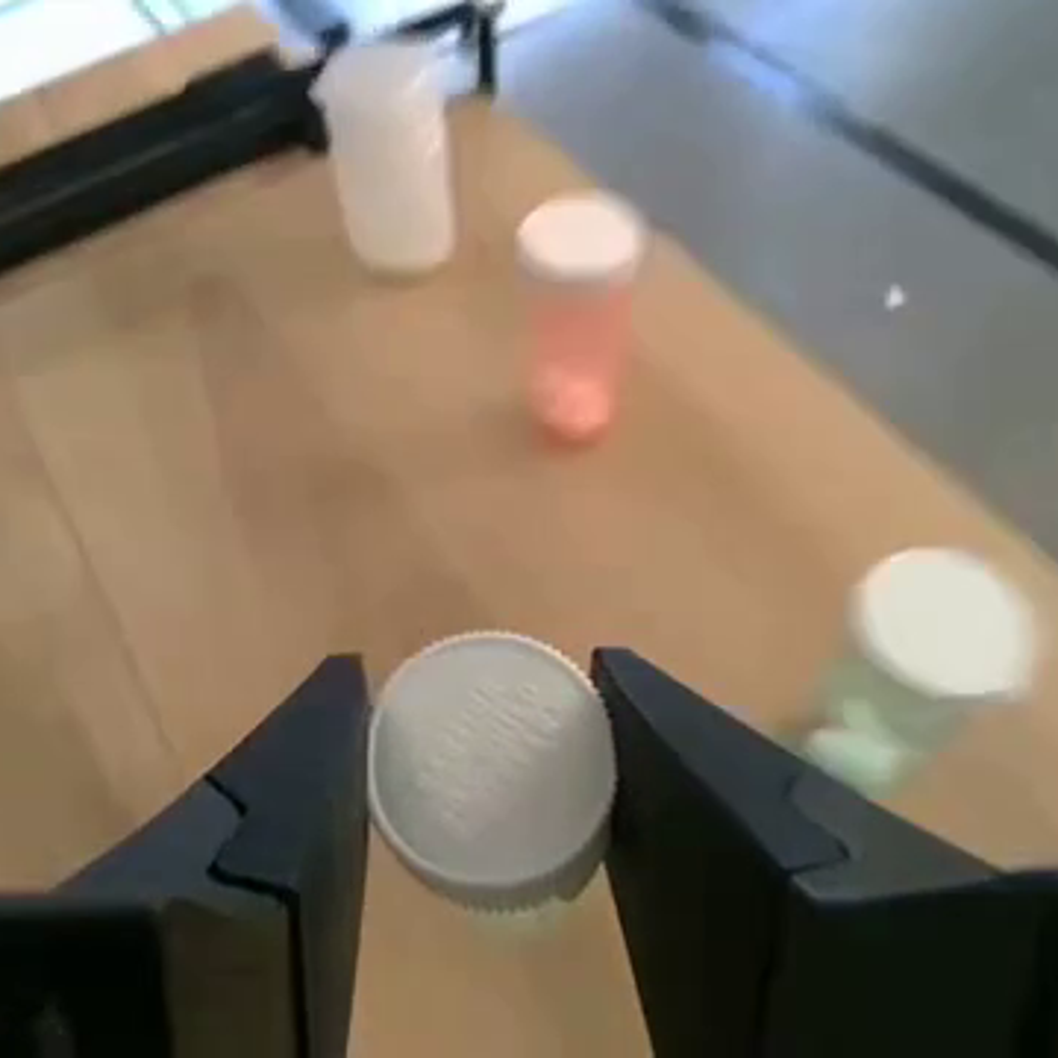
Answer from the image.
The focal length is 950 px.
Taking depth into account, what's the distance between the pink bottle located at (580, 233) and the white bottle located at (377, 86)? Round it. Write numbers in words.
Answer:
Eight centimetres
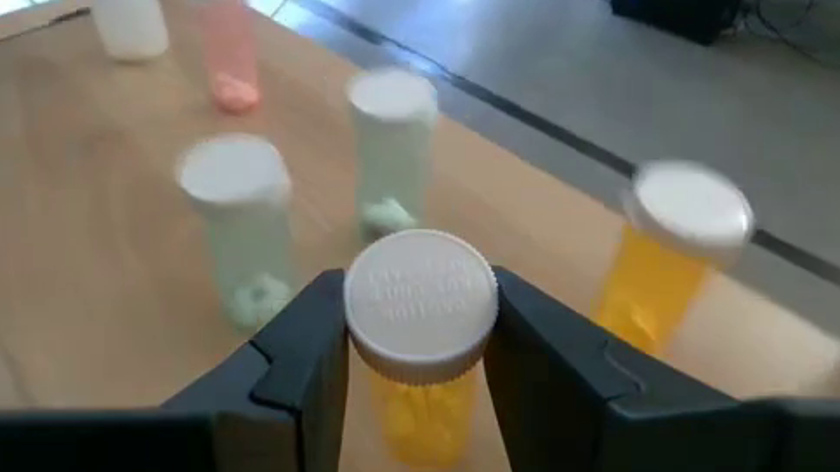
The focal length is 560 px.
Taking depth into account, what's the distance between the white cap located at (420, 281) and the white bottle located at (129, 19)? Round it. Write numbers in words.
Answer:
Twenty-six centimetres
